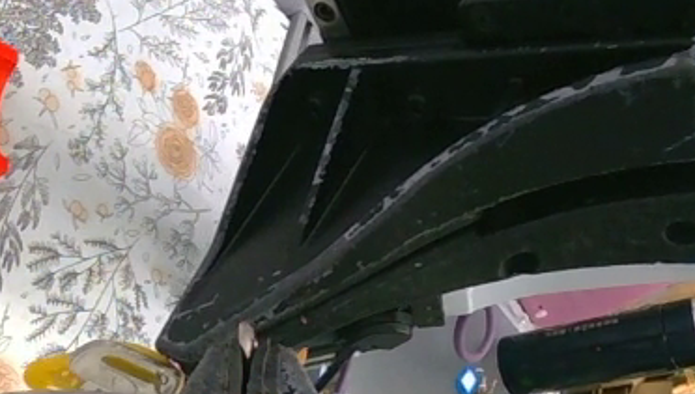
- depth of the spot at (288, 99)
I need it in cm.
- 20.2 centimetres
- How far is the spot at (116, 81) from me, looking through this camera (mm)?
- 526 millimetres
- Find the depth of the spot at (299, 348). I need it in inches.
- 7.1 inches
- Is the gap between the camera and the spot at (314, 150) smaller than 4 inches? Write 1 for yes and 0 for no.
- 0
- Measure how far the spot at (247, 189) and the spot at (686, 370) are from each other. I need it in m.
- 0.730 metres
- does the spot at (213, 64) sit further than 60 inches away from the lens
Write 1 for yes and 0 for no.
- 0
